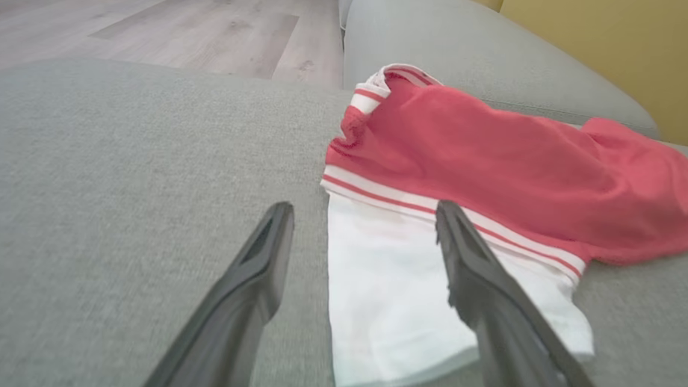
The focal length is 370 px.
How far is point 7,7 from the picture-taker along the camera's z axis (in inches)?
60.68

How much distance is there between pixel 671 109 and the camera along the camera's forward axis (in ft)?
2.143

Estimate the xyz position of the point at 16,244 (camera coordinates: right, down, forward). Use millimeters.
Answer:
(-159, 25, 180)

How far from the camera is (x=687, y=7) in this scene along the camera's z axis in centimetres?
64.2

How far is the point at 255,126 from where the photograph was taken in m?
0.294

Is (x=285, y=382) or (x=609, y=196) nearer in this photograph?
(x=285, y=382)

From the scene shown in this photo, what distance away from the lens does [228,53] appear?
1.485 meters

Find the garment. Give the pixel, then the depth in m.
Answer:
(504, 175), 0.211 m

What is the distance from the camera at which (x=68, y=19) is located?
5.005 ft

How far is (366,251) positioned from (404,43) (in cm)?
60.5

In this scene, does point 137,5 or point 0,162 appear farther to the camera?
point 137,5

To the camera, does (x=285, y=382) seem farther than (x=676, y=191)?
No

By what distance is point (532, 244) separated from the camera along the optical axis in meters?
0.206

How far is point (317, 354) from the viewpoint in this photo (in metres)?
0.158

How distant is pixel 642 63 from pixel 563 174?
2.580 feet

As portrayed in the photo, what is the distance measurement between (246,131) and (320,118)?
2.72 inches

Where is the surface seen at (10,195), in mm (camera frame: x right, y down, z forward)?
(-184, 1, 204)

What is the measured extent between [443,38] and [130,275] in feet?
2.387
